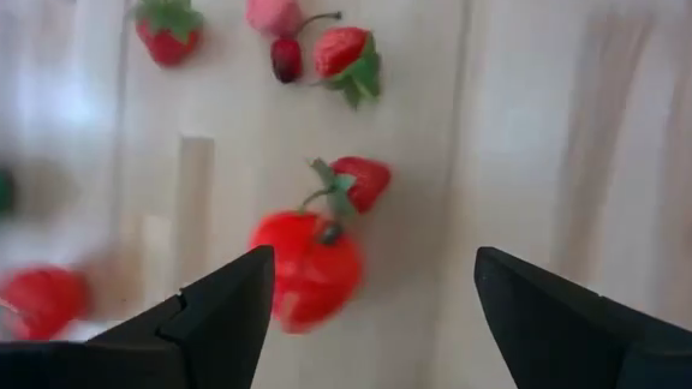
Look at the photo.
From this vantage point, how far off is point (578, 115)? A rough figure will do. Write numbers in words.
twenty centimetres

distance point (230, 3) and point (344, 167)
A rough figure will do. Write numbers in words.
thirteen centimetres

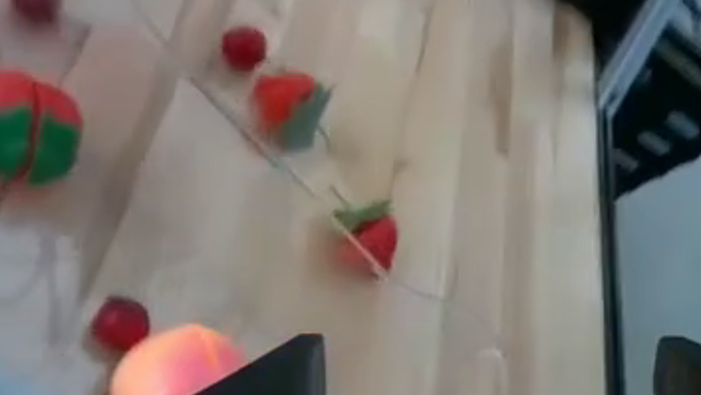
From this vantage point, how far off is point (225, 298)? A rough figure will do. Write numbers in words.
thirty-one centimetres

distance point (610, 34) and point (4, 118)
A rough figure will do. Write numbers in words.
fifty-three centimetres

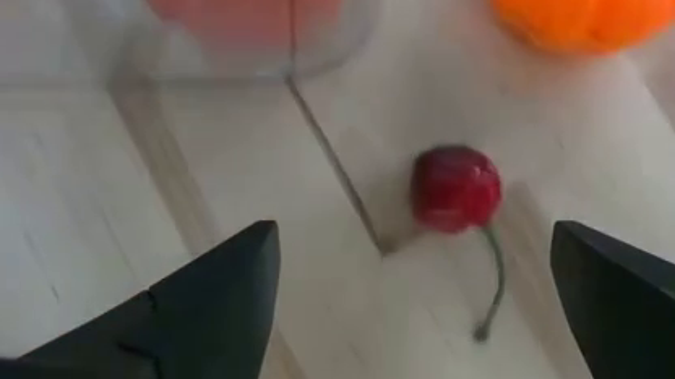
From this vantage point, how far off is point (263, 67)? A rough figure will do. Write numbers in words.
fifteen centimetres

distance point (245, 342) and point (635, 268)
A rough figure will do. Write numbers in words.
six centimetres

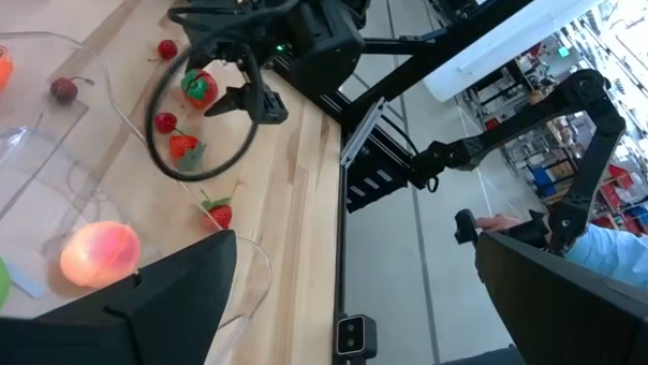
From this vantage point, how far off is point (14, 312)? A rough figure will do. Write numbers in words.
twenty-five centimetres

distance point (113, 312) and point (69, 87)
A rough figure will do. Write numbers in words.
thirty-seven centimetres

